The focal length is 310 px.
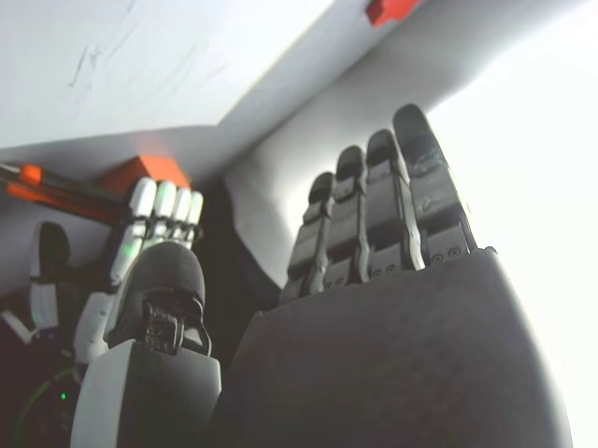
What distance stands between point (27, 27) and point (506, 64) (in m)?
0.378

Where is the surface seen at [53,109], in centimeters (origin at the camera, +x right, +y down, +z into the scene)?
(-15.6, -7.6, 17.7)

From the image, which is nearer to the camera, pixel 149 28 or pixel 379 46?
pixel 149 28

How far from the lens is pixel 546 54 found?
29.4 cm

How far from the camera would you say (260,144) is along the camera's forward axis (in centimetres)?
50.8

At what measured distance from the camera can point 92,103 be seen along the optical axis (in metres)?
0.192

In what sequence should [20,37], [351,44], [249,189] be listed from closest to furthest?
[20,37], [351,44], [249,189]

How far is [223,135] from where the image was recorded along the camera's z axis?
379 mm

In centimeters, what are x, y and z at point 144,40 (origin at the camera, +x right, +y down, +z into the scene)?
(-9.5, -10.7, 16.5)

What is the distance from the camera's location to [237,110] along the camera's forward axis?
0.326 metres

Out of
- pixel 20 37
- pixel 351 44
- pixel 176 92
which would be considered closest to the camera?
pixel 20 37

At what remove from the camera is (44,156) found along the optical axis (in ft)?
0.709

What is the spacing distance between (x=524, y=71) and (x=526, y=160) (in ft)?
0.300

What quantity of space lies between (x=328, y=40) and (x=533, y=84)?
8.41 inches

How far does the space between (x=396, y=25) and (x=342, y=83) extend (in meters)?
0.089

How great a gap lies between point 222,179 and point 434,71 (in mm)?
410

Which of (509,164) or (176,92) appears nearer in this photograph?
(176,92)

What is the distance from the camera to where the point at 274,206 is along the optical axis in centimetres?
52.6

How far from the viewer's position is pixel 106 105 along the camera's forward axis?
20.1cm

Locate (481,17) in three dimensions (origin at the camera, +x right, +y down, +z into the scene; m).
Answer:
(0.162, -0.222, 0.304)

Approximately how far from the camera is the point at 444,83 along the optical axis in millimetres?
348

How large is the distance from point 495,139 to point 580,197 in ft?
0.356

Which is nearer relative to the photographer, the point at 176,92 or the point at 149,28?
the point at 149,28
